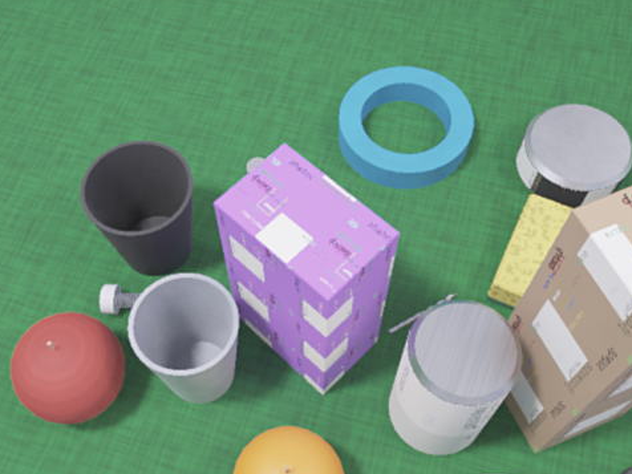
The camera sees the point at [89, 379] at a depth of 19.5 inches.
Along the camera's viewing axis, the box at [306, 264] is 16.7 inches out.
Taking depth into account, the point at [45, 400] and the can at [574, 154] are 17.3 inches apart.
